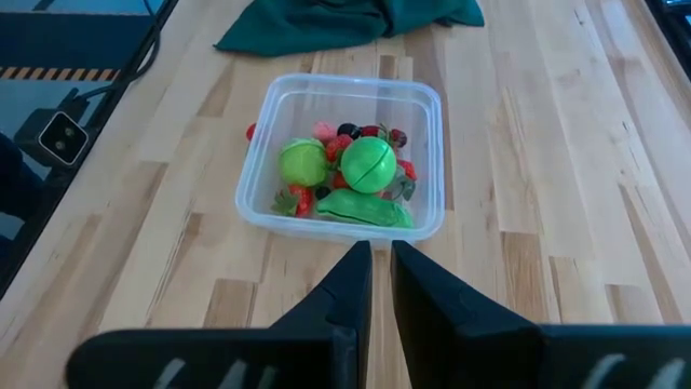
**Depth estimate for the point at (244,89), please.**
17.2 inches.

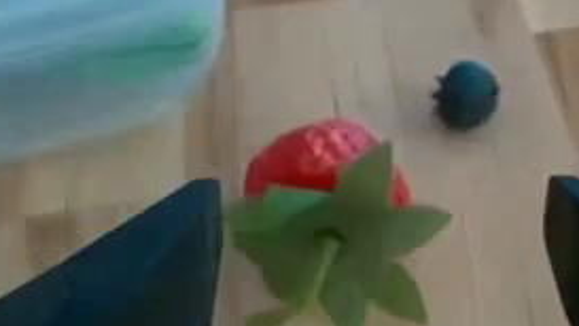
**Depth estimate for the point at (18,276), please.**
5.8 inches.

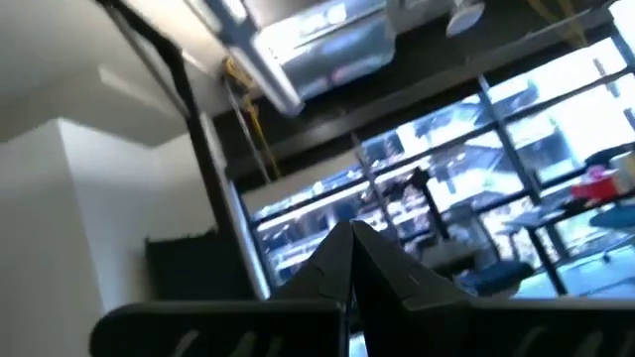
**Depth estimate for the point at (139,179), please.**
88.3 inches.

